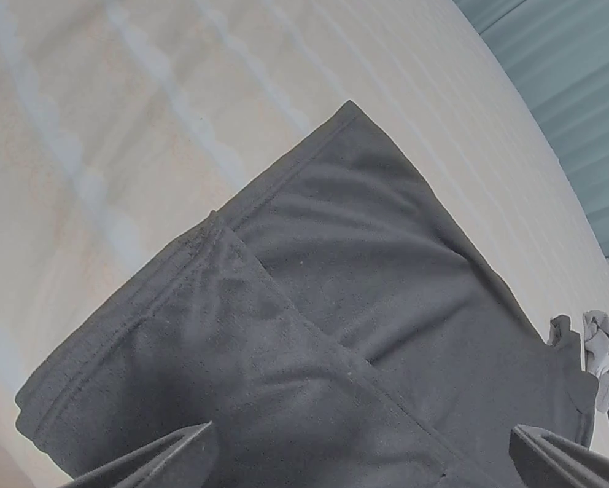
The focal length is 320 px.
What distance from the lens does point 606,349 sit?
0.427 metres

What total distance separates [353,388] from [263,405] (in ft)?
0.184

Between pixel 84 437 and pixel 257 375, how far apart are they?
0.081m

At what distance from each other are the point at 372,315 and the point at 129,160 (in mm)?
170

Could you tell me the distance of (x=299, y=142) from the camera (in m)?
0.233

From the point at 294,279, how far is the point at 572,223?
94.0 centimetres

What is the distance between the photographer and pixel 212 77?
0.698 ft

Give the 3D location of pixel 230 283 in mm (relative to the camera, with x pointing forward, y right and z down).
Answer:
(160, -38, 19)

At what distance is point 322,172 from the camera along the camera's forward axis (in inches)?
8.94

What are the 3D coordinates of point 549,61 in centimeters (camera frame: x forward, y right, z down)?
(105.9, 104.1, -85.9)

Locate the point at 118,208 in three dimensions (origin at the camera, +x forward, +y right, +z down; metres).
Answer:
(0.151, -0.093, -0.019)

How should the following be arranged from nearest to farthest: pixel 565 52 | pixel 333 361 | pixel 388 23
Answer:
pixel 333 361
pixel 388 23
pixel 565 52

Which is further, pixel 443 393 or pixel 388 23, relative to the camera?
pixel 388 23

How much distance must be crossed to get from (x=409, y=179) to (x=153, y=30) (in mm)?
230

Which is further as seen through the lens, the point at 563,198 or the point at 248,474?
the point at 563,198

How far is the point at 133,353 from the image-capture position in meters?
0.124

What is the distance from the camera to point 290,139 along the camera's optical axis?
229 mm

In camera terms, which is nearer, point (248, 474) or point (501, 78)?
point (248, 474)

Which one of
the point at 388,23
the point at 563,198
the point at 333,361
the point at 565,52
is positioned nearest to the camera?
the point at 333,361

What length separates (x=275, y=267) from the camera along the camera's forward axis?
177 millimetres

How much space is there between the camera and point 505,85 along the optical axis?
0.822m

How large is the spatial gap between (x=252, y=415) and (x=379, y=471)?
0.286 feet

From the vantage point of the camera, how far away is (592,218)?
1270mm
